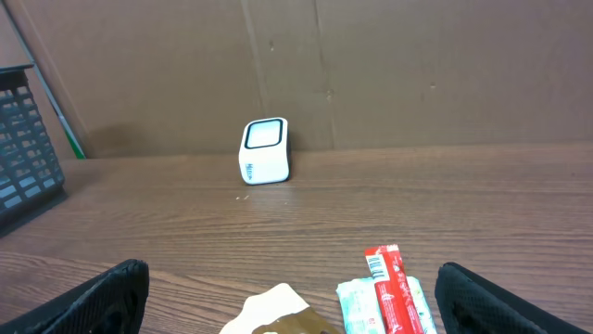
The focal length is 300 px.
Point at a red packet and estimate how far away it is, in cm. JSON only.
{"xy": [384, 258], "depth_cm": 28.4}
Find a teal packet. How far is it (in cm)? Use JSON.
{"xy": [357, 295], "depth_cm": 26.5}
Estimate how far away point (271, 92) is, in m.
0.636
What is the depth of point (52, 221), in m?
0.575
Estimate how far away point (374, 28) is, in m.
0.513
